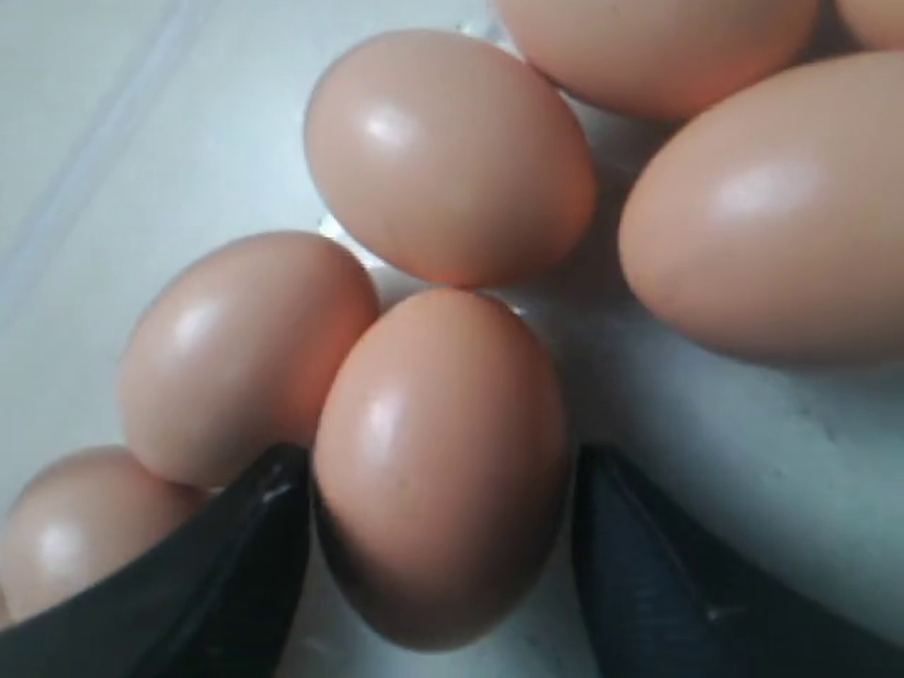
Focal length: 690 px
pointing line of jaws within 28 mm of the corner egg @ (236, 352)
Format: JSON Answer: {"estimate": false}
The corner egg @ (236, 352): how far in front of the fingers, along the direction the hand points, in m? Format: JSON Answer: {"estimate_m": 0.007}
